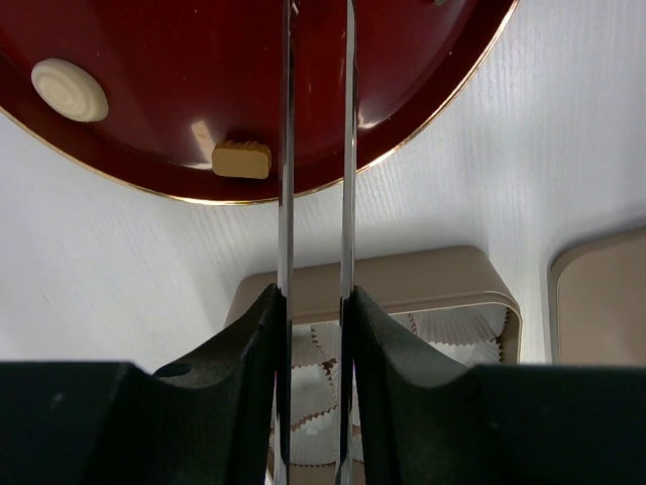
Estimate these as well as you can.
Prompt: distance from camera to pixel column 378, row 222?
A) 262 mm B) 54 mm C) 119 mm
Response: A)

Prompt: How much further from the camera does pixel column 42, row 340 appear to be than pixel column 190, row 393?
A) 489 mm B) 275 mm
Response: B)

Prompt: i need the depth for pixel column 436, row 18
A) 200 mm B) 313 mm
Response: A)

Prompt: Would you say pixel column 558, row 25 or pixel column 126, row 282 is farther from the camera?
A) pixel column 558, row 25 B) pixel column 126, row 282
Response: B)

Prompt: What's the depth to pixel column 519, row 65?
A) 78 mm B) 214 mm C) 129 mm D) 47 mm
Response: B)

